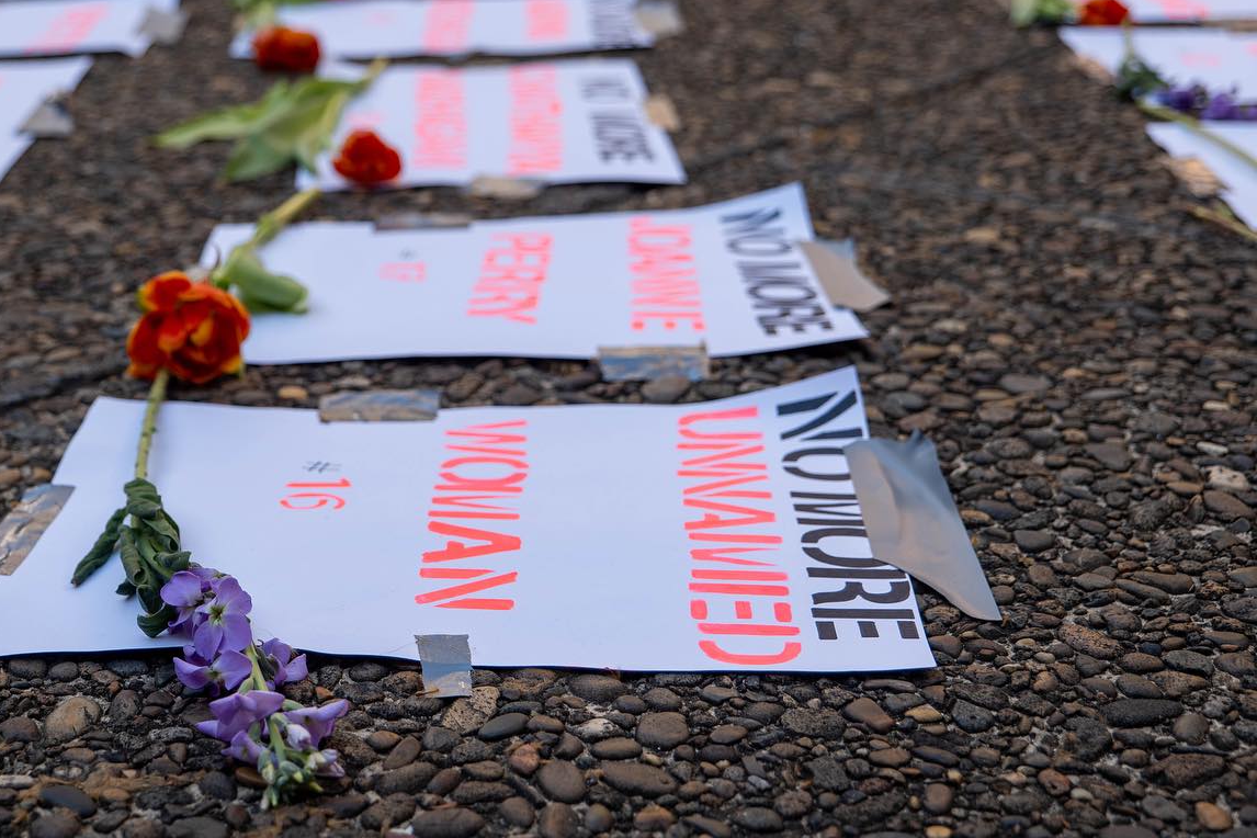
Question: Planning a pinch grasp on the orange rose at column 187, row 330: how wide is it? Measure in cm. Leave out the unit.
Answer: 4.1

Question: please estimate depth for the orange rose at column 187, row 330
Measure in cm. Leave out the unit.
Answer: 76.4

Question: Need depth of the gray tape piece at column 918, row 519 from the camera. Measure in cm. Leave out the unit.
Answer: 69.5

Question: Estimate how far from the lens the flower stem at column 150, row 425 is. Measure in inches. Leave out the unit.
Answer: 28.9

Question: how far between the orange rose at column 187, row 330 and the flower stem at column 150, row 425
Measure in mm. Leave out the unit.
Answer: 44

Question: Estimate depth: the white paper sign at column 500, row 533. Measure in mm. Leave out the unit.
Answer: 693

